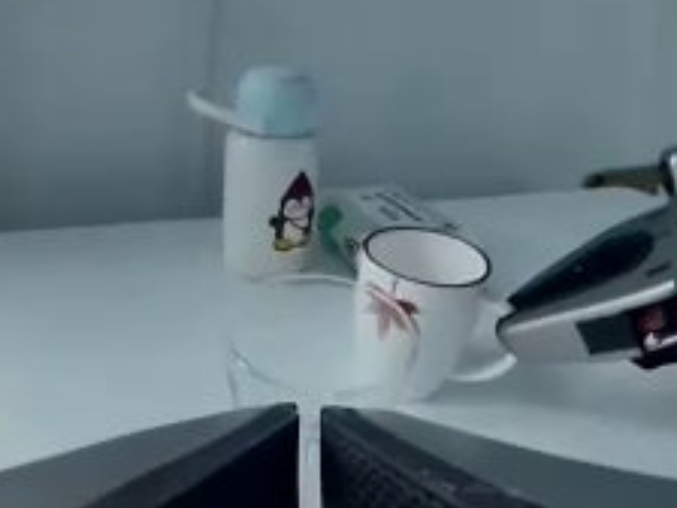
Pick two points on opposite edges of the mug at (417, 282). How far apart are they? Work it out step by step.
Real size: about 9.5 cm
Edges: (404, 229), (441, 381)
Size in the image = sqrt((441 - 404)^2 + (381 - 229)^2) = 156 px
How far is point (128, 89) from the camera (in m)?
0.51
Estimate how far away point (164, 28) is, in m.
0.50
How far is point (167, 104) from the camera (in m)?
0.54
